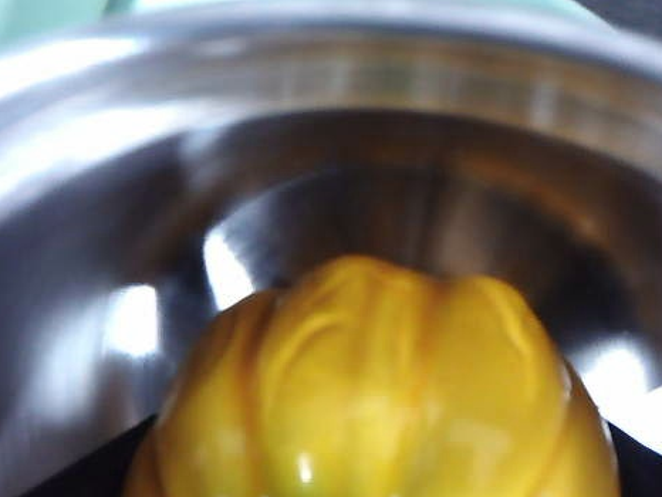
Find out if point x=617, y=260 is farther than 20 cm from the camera no
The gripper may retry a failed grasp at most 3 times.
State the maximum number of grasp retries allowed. 3 retries
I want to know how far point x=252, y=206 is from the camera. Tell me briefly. Estimated at 14.1 cm.
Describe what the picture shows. A close-up view shows a glossy, ribbed yellow-orange object that looks like a pumpkin in front of the shiny inside of a round metal bowl or pot.
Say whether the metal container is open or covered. The metal container is open at the top.
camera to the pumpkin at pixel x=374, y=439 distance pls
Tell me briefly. Depth: 7.8 cm.
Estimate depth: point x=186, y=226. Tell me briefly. Maybe 14.3 cm.
